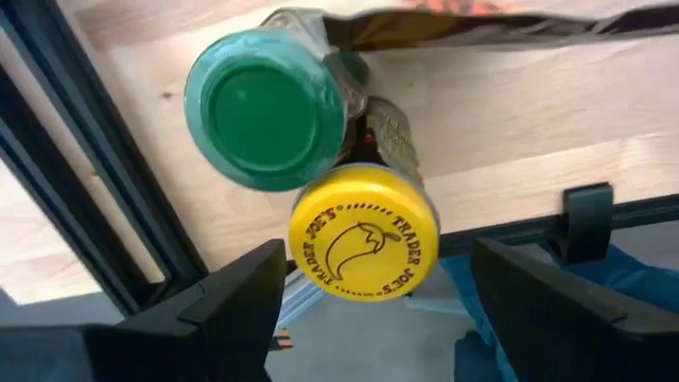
Pushing the green-lidded jar located at (266, 109) to the brown-orange packet moves it, in depth from the camera, farther
For the yellow-lidded jar located at (363, 233) to get to the brown-orange packet, it must be dragged across the image to the right.
Considering only the image's vertical axis, the way the brown-orange packet lies from the yellow-lidded jar located at (363, 233) is up.
Looking at the image, the green-lidded jar located at (266, 109) is positioned relative to the yellow-lidded jar located at (363, 233) in this vertical direction: up.
Looking at the green-lidded jar located at (266, 109), you'd find the gripper off to the right in this shot.
the yellow-lidded jar located at (363, 233) is the destination; in depth from the camera, the brown-orange packet goes closer
